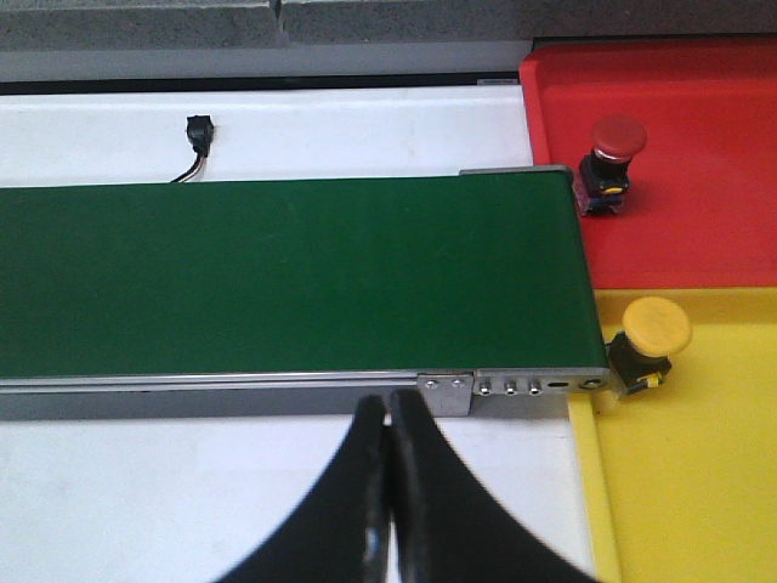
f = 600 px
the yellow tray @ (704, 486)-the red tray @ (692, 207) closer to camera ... the yellow tray
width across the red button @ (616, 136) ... 3.6cm
